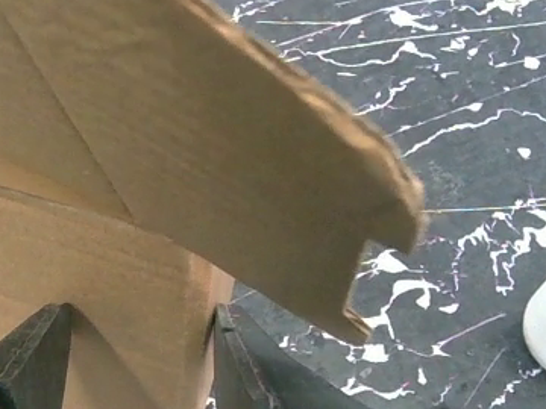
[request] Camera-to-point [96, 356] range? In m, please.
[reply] 0.152
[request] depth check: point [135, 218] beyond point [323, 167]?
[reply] Yes.
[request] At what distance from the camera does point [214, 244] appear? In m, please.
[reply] 0.103
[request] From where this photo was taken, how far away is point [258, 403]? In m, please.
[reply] 0.086
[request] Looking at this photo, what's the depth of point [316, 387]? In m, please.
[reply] 0.094
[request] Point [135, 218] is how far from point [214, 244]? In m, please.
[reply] 0.017
